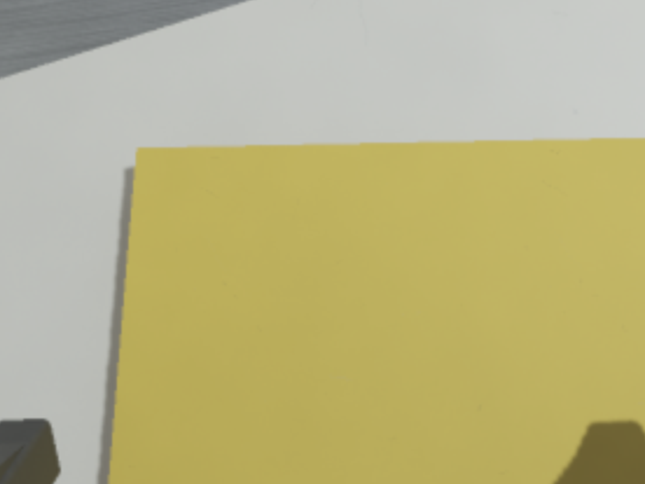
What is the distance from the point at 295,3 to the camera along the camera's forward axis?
0.500ft

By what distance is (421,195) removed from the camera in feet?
0.428

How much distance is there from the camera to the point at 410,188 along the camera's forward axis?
13.1 cm

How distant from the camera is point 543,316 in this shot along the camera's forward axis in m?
0.123

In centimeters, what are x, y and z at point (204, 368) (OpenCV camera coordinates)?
(-2.2, 2.3, 12.7)

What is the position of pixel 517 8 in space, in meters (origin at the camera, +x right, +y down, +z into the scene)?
(0.042, -0.050, 0.147)

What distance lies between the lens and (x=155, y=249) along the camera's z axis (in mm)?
133

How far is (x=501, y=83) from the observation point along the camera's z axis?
0.143 metres

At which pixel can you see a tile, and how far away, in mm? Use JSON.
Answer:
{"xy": [400, 405], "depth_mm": 122}

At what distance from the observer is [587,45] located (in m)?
0.143

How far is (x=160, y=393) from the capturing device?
0.414 ft
